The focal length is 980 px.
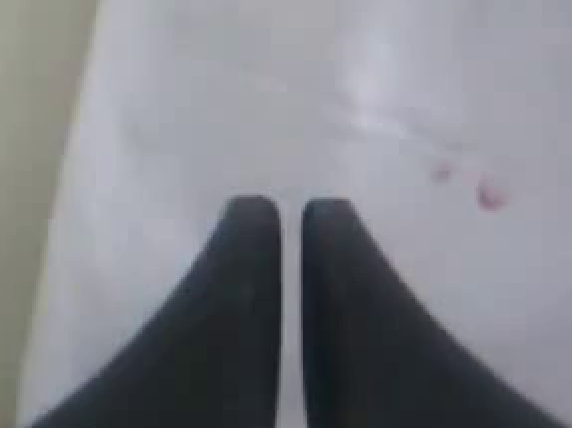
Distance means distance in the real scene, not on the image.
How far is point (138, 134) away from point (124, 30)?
0.65 inches

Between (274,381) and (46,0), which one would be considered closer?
(274,381)

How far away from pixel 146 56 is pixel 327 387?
85 millimetres

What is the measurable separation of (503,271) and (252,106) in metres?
0.053

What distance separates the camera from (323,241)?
103 mm

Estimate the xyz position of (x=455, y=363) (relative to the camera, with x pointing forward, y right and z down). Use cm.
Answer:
(8.1, 1.4, 1.2)

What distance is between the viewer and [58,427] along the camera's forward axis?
0.234 feet

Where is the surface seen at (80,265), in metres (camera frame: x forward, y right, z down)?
(0.151, -0.031, 0.008)

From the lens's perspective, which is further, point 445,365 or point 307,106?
point 307,106

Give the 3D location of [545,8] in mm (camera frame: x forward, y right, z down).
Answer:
(170, 46, -36)

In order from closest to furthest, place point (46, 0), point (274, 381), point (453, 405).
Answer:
point (453, 405) → point (274, 381) → point (46, 0)

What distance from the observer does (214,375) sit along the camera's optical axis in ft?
0.260

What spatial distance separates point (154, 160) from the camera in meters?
0.155

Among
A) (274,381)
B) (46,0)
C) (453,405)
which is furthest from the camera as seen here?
(46,0)

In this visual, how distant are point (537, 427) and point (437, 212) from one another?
0.099 meters

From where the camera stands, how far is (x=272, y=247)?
0.340 feet

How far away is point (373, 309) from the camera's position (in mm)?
89

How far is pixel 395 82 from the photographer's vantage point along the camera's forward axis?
0.167 metres

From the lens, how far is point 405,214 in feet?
0.547

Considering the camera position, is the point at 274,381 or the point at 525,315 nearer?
the point at 274,381

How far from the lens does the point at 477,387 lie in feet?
0.253

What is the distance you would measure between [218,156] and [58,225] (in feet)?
0.088
